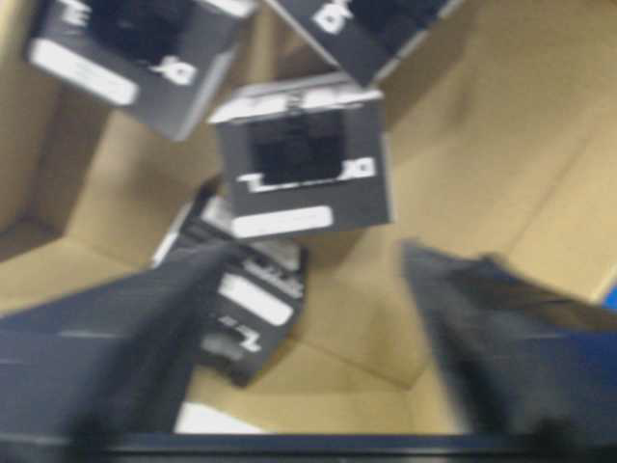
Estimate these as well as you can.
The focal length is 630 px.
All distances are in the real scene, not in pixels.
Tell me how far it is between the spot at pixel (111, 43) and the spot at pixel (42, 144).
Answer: 89 mm.
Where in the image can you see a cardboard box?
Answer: (462, 144)
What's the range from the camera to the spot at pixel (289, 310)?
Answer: 244 mm.
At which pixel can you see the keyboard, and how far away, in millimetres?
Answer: Not in the image.
